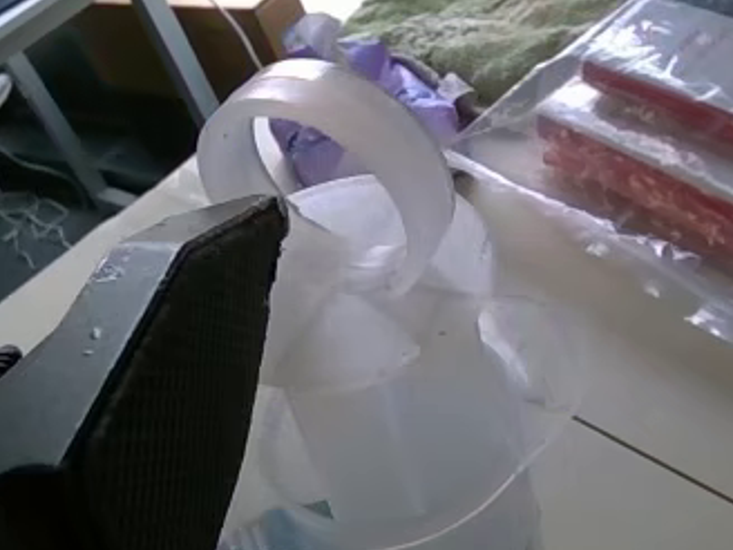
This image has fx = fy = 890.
Find the depth of the point at (x=629, y=287). I need it in cm.
Answer: approximately 39.5 cm
Find the depth of the point at (x=338, y=486). I need it in cm.
Answer: approximately 15.6 cm
Find the depth of the point at (x=378, y=54). I need it in cm.
Answer: approximately 53.6 cm
Find the depth of the point at (x=381, y=269). I need it in cm.
Answer: approximately 14.1 cm
Find the depth of the point at (x=434, y=332). I need it in cm.
Answer: approximately 14.5 cm
Find the depth of the point at (x=702, y=27). I need it in cm.
Answer: approximately 40.0 cm
